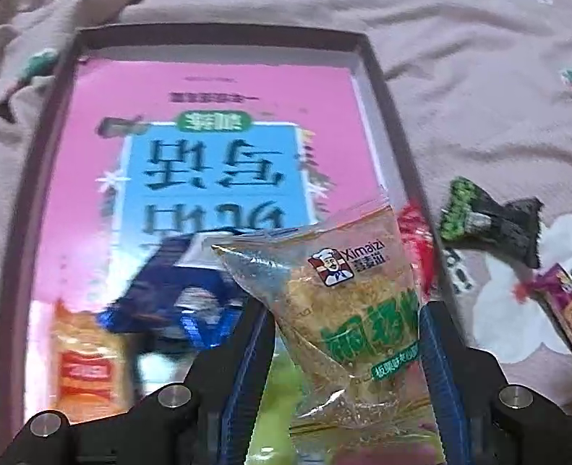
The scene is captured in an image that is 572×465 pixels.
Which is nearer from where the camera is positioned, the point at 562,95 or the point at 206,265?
the point at 206,265

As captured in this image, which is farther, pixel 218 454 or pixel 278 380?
pixel 278 380

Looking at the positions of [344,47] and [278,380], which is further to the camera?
[344,47]

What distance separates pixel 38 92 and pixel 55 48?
1.48 inches

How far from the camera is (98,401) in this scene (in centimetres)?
16.8

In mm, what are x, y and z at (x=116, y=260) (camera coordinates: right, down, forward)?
(-93, 16, 232)

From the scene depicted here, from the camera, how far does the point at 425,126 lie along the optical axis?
315mm

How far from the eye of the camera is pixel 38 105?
0.856 feet

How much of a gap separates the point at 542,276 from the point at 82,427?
0.277m

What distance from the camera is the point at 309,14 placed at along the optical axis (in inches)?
14.05

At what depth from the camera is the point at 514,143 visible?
301 mm

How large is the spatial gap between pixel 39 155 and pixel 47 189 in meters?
0.021

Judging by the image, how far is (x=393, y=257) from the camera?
0.406ft

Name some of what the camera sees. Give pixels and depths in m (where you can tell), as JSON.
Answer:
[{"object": "black-and-green packet", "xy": [494, 219], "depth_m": 0.245}, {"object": "blue wrapper", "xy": [175, 299], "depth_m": 0.177}, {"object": "red wrapper", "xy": [417, 241]}, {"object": "orange packet", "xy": [84, 371], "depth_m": 0.175}, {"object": "pink tray", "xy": [215, 42], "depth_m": 0.310}, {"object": "clear noodle-snack packet", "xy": [352, 317]}]

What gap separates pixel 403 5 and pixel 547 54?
17.4 cm

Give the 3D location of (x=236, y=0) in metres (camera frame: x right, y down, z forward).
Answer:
(-0.050, -0.205, 0.360)

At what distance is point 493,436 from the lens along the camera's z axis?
69 mm

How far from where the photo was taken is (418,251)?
22.2 cm
